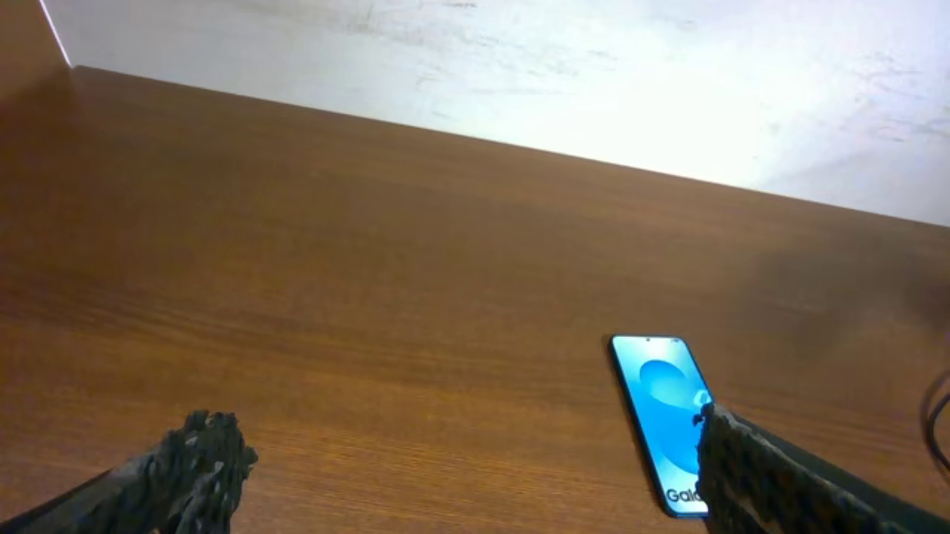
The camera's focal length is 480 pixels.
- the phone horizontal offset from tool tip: right 159 millimeters
